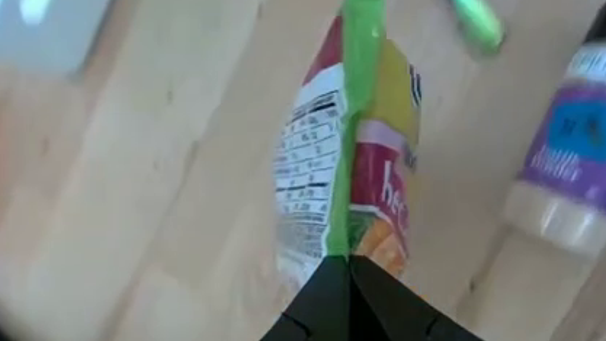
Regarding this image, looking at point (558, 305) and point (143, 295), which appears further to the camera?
point (143, 295)

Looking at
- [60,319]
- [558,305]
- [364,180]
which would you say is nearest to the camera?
[364,180]

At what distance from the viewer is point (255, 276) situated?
0.304m

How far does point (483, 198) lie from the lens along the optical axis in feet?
0.838

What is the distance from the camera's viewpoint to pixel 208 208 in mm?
318

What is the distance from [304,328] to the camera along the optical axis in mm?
69

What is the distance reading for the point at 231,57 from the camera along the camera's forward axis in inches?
12.39

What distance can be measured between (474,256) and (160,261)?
0.210 metres

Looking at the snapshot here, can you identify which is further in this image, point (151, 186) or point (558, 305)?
point (151, 186)

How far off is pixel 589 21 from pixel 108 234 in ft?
1.096

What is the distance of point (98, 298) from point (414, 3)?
0.992ft

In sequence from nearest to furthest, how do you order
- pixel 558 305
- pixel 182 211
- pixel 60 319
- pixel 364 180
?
pixel 364 180, pixel 558 305, pixel 182 211, pixel 60 319

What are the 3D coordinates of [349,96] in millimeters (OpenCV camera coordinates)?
(11, -17, 113)

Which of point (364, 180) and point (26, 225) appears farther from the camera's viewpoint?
point (26, 225)

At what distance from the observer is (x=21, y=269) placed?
0.380 m

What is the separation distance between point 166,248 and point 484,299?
210 mm

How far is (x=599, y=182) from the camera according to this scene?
0.197 m

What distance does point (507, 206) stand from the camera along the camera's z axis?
0.753 ft

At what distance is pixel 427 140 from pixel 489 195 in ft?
0.146

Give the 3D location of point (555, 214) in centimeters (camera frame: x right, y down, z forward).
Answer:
(11.2, 1.9, 20.8)

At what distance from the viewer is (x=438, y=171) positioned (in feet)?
0.868

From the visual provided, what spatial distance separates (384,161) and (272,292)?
0.204m

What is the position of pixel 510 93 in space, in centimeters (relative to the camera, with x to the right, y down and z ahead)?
(11.0, -4.1, 25.3)
